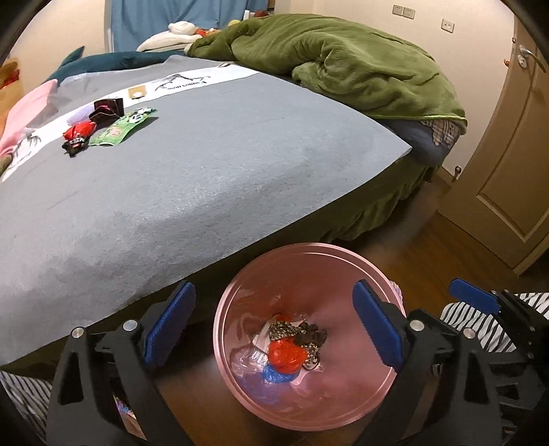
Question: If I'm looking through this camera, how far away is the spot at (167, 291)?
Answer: 18.5 centimeters

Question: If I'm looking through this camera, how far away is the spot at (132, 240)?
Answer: 16.3 centimeters

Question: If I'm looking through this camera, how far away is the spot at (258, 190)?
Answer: 21.9 centimeters

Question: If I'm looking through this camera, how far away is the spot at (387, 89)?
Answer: 30.8 centimeters

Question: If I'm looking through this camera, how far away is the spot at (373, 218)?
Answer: 54.4 centimeters

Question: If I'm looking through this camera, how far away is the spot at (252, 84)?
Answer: 45.9 centimeters

